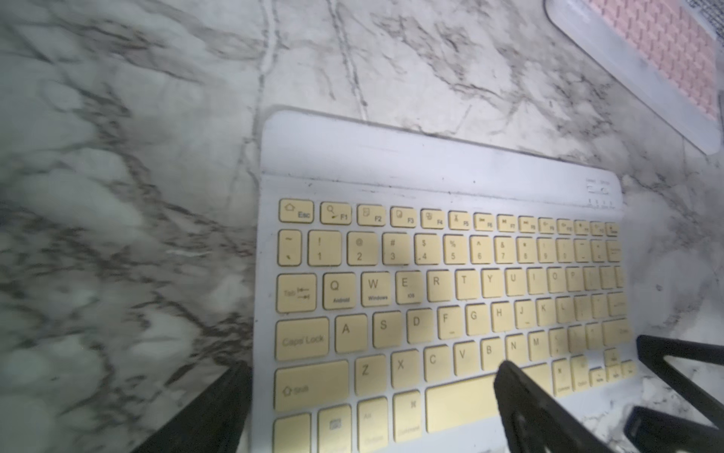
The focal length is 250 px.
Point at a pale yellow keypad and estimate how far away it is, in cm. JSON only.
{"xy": [295, 210], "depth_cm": 10.2}
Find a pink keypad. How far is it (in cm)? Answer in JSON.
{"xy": [660, 29], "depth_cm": 22.4}
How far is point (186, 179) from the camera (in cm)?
9.1
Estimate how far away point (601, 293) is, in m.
0.165
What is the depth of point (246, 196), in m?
0.098
